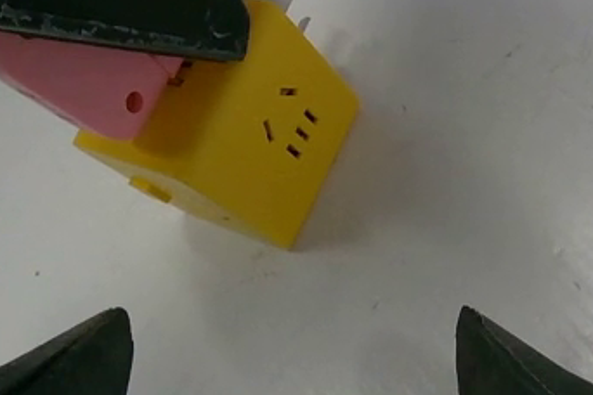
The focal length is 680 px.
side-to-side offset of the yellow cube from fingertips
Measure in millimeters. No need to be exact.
Estimate: 17 mm to the left.
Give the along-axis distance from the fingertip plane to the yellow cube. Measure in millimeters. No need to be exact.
That'd be 69 mm.
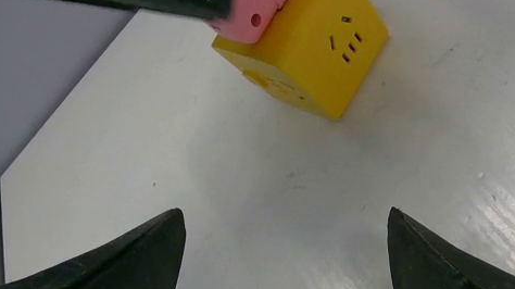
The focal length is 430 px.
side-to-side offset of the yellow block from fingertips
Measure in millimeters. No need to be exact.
Estimate: 13 mm to the right.
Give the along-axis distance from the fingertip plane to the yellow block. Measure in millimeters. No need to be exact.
That'd be 90 mm.
